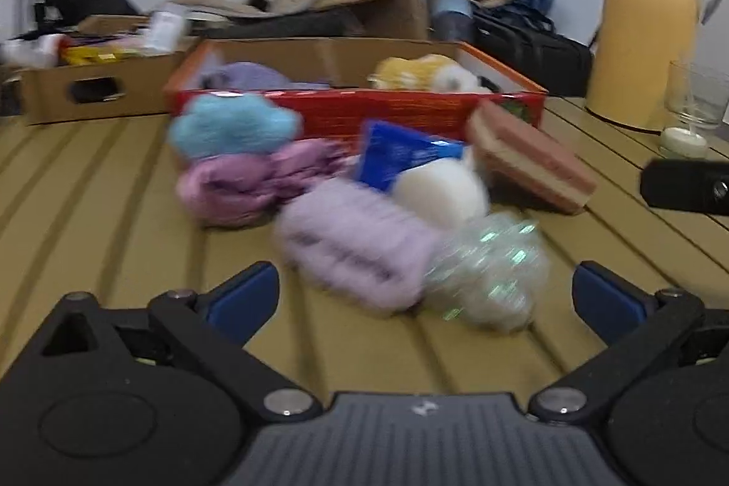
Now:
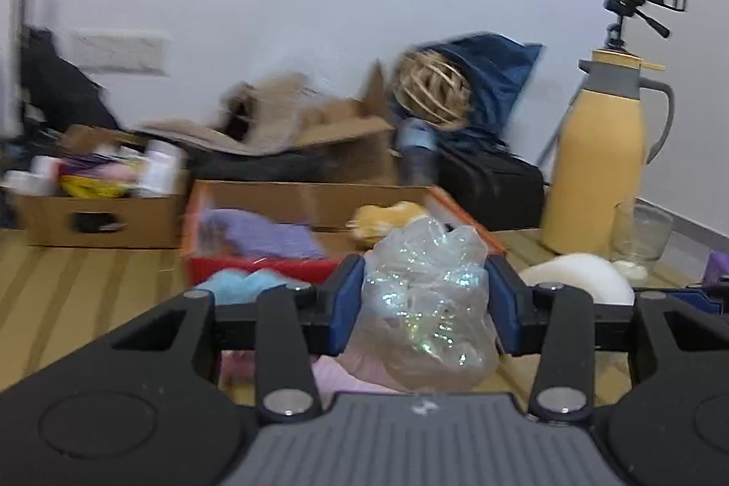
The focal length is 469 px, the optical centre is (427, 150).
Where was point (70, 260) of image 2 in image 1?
[66, 133]
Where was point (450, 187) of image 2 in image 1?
[487, 50]
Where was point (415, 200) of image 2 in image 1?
[446, 53]
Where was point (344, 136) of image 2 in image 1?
out of view
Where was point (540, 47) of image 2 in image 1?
out of view
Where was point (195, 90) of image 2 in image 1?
out of view
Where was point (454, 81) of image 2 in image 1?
out of view
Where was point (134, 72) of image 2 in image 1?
out of view
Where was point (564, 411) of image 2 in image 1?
on the gripper
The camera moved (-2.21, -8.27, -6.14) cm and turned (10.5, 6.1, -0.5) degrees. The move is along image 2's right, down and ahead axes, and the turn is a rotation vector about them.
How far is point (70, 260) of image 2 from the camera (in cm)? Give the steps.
Match in image 1: (66, 133)
Lens distortion: too large to triangulate
Depth by eye: about 42.2 cm
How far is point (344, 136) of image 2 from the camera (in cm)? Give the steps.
Match in image 1: out of view, so can't triangulate
Depth by eye: about 73.8 cm
